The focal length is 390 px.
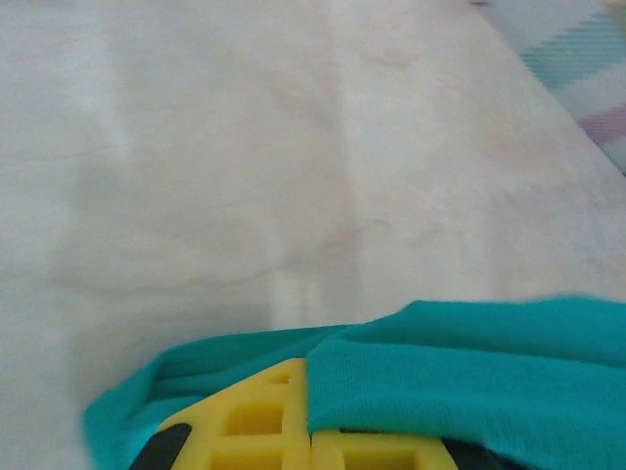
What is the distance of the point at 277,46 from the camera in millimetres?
224

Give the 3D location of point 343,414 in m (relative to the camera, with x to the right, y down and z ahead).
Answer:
(0.006, 0.030, 0.064)

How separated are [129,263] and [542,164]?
441 mm

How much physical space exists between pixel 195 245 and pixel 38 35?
4.10 inches

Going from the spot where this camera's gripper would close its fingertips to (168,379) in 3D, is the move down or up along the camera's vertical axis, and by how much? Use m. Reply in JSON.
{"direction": "down", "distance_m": 0.025}

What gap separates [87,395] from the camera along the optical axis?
0.145 meters

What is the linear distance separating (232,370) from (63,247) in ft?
0.282

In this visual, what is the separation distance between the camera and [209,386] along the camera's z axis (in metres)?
0.164

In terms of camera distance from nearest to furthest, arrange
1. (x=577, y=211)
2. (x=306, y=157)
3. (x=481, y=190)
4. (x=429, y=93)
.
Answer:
(x=306, y=157), (x=429, y=93), (x=481, y=190), (x=577, y=211)

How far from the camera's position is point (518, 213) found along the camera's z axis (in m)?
0.376

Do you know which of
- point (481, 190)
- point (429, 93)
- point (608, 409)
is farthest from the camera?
point (481, 190)

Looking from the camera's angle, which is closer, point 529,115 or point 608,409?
point 608,409

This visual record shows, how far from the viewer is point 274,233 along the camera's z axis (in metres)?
0.205

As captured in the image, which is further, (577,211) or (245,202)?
(577,211)

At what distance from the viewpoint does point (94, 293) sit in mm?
151

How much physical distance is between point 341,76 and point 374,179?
0.071 metres

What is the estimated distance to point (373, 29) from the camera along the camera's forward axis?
0.918ft

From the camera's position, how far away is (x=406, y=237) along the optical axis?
269 millimetres

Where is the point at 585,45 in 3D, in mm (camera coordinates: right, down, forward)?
(311, -213, 426)

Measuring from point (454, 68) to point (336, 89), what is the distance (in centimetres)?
15.6

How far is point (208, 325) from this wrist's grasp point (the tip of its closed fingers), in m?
0.096

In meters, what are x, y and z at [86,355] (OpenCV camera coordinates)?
(-0.085, 0.046, 0.146)

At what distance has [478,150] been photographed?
346 millimetres

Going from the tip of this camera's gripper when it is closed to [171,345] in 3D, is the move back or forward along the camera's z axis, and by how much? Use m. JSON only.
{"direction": "forward", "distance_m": 0.073}

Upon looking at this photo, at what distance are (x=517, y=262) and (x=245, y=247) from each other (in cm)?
28.4

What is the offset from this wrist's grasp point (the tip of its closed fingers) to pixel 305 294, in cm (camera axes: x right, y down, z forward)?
(-0.2, -0.3, 11.8)

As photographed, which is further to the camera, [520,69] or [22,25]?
[520,69]
